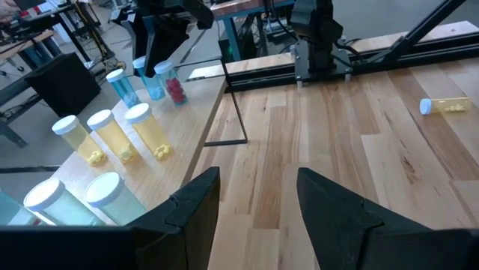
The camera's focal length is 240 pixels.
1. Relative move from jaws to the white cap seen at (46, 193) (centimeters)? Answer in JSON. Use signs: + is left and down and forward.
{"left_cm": 15.7, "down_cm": 4.6, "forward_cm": 5.8}
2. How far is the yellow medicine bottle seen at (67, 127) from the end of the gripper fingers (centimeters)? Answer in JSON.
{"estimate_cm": 25.8}
